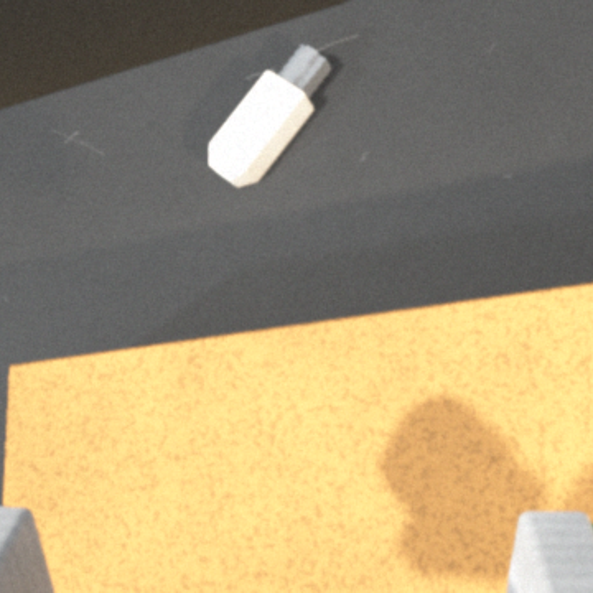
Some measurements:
left or right to line up w/ the box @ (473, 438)?
a: right
b: left

a

Find the gripper displacement, left-right and up-down in the camera view, that aligns it with the plug.
a: left 1.9cm, up 2.1cm
b: left 1.9cm, down 2.1cm

a

Please report the distance between the fingertips and point (333, 420).
a: 13.2cm
b: 30.9cm
c: 20.2cm
d: 8.6cm

d

